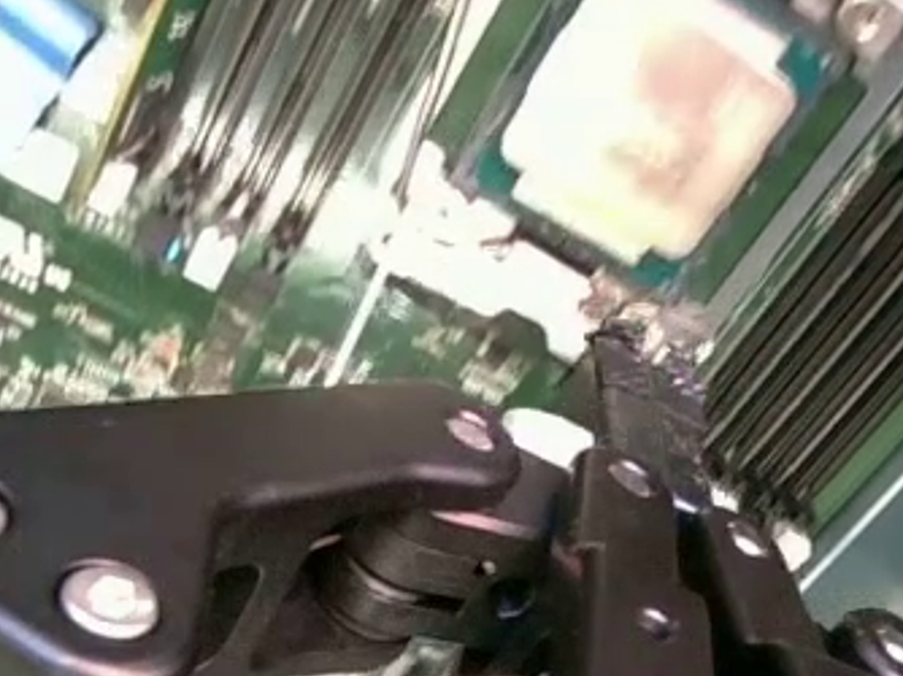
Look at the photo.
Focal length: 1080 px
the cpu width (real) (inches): 1.7
